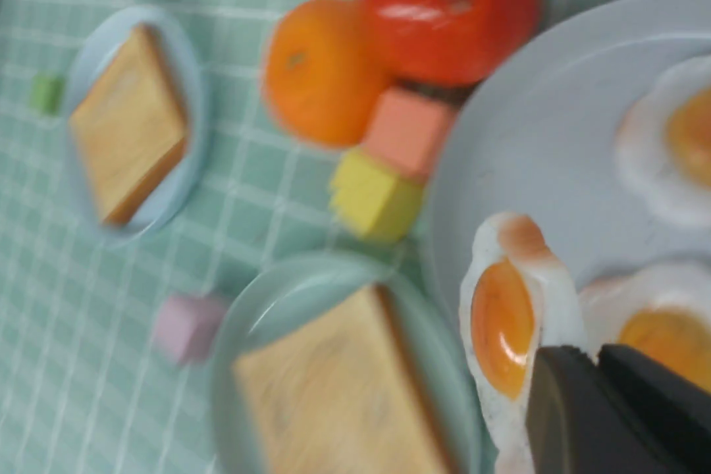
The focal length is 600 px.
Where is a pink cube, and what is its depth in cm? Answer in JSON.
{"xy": [411, 119], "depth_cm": 28.1}
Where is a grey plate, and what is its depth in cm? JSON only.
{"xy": [525, 162], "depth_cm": 27.6}
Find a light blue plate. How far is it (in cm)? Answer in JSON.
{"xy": [160, 208], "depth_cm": 45.6}
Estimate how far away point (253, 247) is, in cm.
39.7
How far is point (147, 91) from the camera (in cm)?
44.5
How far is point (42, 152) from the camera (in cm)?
59.6
